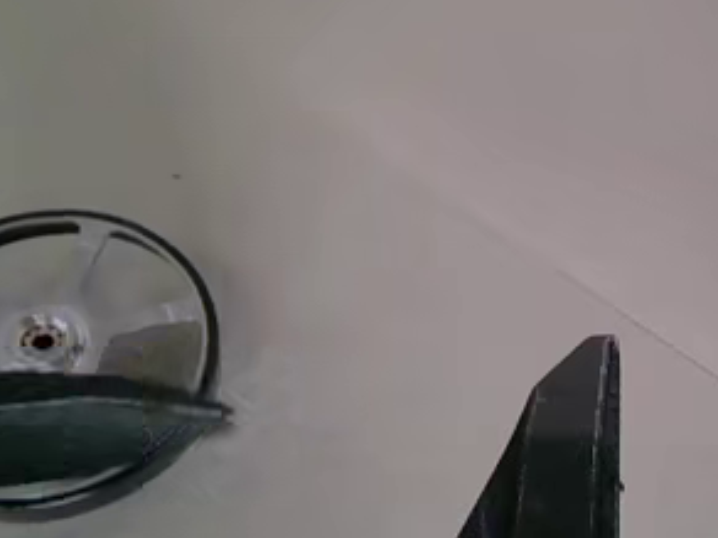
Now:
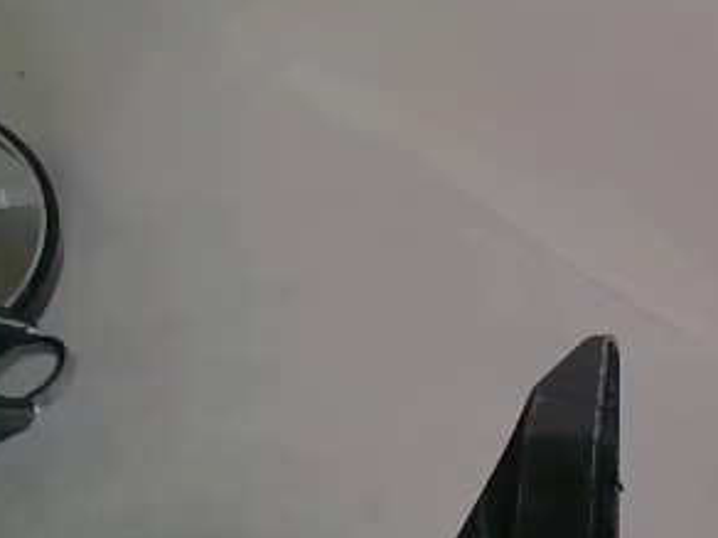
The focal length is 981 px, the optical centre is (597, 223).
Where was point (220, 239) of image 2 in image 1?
[369, 349]
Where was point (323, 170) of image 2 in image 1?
[462, 275]
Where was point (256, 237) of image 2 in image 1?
[403, 345]
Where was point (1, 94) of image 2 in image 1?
[162, 205]
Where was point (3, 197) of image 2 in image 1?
[170, 312]
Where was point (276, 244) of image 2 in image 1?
[422, 353]
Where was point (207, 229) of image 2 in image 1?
[357, 339]
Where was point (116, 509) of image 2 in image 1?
out of view
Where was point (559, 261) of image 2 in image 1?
[695, 367]
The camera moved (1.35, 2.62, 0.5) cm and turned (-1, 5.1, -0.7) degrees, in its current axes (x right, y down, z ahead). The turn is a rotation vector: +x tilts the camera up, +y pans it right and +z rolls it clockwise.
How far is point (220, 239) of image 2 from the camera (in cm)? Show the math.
In image 1: (369, 349)
Lens distortion: small
Without the rotation = (369, 349) rotated by (1, -5.1, 0.7) degrees = (274, 331)
Shift in y = 331 - 239 = 92 px
Pixels from centre = 331 - 223 = 108 px
Depth = (focal length × move down - pixels from centre × move ahead) / shift = (981 × 2.62 - 108 × 0.5) / 92 = (2570.22 - 54) / 92 = 2516.22 / 92 = 27.4 cm
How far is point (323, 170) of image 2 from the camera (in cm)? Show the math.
In image 1: (462, 275)
Lens distortion: small
Without the rotation = (462, 275) rotated by (1, -5.1, 0.7) degrees = (371, 256)
Shift in y = 256 - 170 = 86 px
Pixels from centre = 256 - 223 = 33 px
Depth = (focal length × move down - pixels from centre × move ahead) / shift = (981 × 2.62 - 33 × 0.5) / 86 = (2570.22 - 16.5) / 86 = 2553.72 / 86 = 29.7 cm
